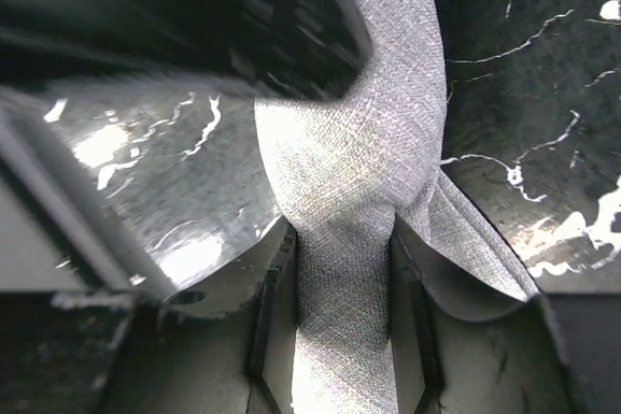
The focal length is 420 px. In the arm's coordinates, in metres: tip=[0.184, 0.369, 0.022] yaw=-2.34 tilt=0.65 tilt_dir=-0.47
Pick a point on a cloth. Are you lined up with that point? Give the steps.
Cloth: pixel (350, 163)
Spot straight below the gripper: (343, 218)
Gap right in the image ≈ 0.010 m
Gap up in the image ≈ 0.029 m
Image right, in the arm's axes = (cos(yaw), sin(yaw)) = (cos(-2.34), sin(-2.34)) = (-0.696, -0.718)
Image up, in the arm's axes = (-sin(yaw), cos(yaw)) = (0.718, -0.696)
Move = gap right × image right + gap up × image up = 0.010 × (-0.696, -0.718) + 0.029 × (0.718, -0.696) = (0.014, -0.027) m
Target = tip + move = (0.184, 0.369) + (0.014, -0.027) = (0.198, 0.342) m
Distance to move = √(0.014² + (-0.027)²) = 0.030 m
Lined up (within 0.02 m)? 0.030 ≥ 0.02, so no
